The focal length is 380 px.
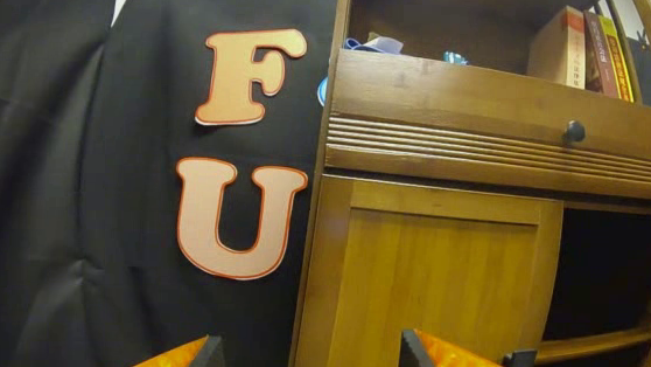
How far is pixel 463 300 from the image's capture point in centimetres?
35.9

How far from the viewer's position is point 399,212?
36.2cm

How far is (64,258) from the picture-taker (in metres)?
0.712

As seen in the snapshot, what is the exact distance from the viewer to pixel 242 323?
84.0 cm

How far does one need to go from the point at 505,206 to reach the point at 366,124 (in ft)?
0.581

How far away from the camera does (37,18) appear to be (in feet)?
1.949

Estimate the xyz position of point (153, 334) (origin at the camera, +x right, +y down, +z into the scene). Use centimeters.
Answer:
(-45.5, 46.7, 85.1)

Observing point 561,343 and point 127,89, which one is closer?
point 561,343

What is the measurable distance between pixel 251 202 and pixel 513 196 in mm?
608

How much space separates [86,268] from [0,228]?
26.9 centimetres

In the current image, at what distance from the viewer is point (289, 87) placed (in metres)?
0.893

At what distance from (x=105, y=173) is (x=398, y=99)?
0.774m

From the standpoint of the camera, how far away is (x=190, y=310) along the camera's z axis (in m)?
0.846

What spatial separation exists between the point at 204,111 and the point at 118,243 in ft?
1.441

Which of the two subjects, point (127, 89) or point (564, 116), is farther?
point (127, 89)

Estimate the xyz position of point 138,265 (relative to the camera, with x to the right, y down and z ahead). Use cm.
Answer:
(-47.8, 24.5, 85.3)

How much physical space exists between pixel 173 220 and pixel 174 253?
0.092 meters

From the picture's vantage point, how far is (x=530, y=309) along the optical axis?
0.357 meters

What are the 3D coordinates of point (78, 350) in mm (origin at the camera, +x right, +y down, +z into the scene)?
(-594, 473, 681)

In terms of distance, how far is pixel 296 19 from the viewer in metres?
0.972

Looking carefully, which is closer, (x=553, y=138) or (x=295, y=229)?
(x=553, y=138)
